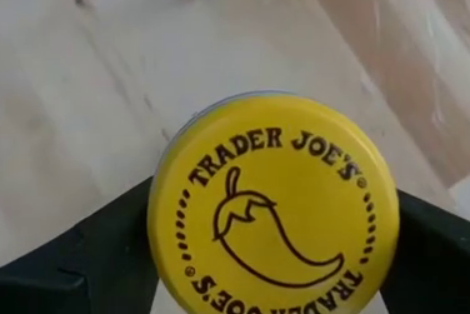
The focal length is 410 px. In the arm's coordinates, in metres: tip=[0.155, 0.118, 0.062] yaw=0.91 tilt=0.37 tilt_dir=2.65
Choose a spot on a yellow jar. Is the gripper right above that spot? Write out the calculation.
Yellow jar: pixel (274, 207)
Spot straight below the gripper: (263, 192)
Offset right in the picture ≈ 0.001 m
Offset up in the picture ≈ 0.003 m
Picture right, in the arm's axes = (cos(yaw), sin(yaw)) = (cos(0.91), sin(0.91)) = (0.614, 0.790)
Picture up, in the arm's axes = (-sin(yaw), cos(yaw)) = (-0.790, 0.614)
Move = offset right * picture right + offset up * picture up = 0.001 * (0.614, 0.790) + 0.003 * (-0.790, 0.614) = (-0.002, 0.003) m
Goal = tip + move = (0.155, 0.118) + (-0.002, 0.003) = (0.153, 0.121) m
Distance to move = sqrt((-0.002)^2 + 0.003^2) = 0.004 m
Lined up (within 0.02 m)? 0.004 < 0.02, so yes
